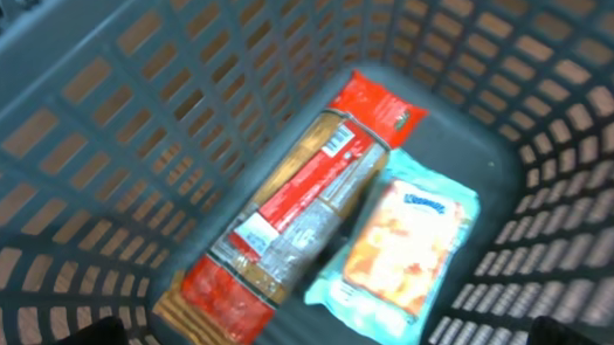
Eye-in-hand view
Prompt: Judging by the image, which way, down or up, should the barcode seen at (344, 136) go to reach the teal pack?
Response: Down

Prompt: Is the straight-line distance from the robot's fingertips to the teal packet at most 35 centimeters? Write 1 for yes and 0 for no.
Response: 1

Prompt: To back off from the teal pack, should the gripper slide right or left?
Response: Left

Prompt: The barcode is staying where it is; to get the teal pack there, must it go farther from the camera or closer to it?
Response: Farther

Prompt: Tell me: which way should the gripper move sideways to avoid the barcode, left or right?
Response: Left

